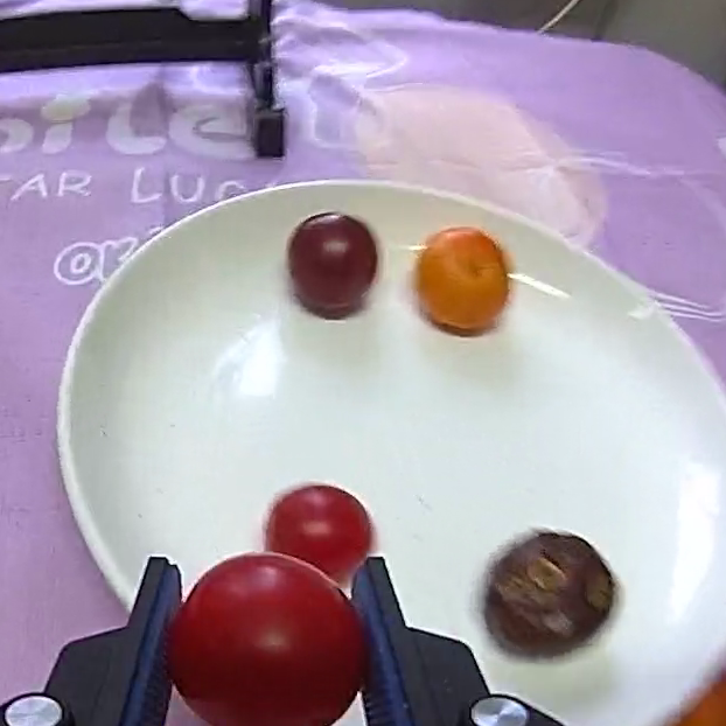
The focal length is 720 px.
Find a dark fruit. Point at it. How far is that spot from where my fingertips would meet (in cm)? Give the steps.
Where the fingertips would meet: pixel (261, 591), depth ~ 13.1 cm
Dark fruit: pixel (328, 249), depth ~ 27.9 cm
Ahead = object depth - fingertip depth = 27.9 - 13.1 = 14.8 cm
Right of the fingertips ~ 2.6 cm
Down from the fingertips ~ -9.6 cm
Straight-line distance = sqrt(ahead**2 + right**2 + down**2) = sqrt(14.8**2 + 2.6**2 + (-9.6)**2) = 17.8 cm
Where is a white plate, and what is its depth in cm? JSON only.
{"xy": [204, 397], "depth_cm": 26.3}
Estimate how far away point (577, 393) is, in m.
0.281
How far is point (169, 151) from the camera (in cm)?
37.5
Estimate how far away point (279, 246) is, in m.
0.303
